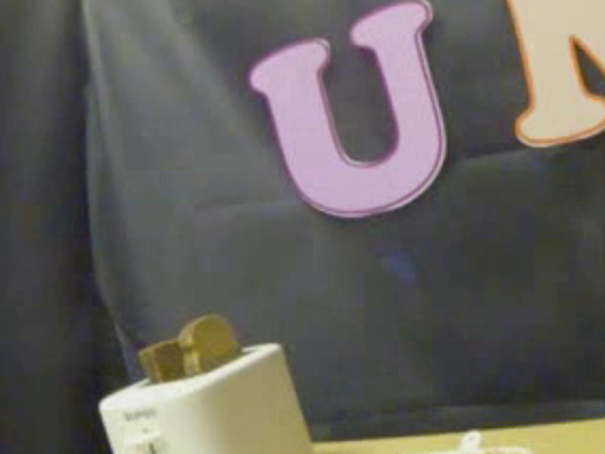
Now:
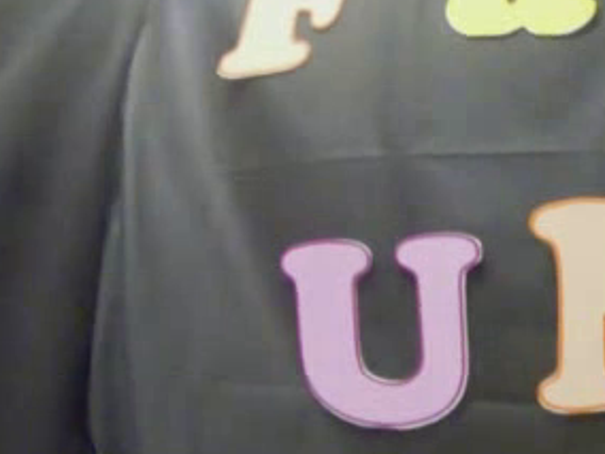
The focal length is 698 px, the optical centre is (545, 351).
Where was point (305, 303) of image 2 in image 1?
[278, 111]
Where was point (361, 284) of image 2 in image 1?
[325, 76]
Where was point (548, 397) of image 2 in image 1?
[527, 132]
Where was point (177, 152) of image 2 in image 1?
[138, 18]
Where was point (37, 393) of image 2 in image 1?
[46, 271]
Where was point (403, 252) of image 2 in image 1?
[357, 32]
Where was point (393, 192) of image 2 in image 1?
out of view
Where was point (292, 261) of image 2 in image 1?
[259, 76]
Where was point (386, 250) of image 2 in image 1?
[342, 36]
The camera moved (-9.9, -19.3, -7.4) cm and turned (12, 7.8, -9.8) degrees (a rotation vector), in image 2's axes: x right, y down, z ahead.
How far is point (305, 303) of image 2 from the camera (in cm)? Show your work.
Match in image 1: (278, 111)
Lens distortion: too large to triangulate
Depth by eye ~ 96.9 cm
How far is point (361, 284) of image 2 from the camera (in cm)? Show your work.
Match in image 1: (325, 76)
Lens distortion: too large to triangulate
Depth by eye ~ 96.1 cm
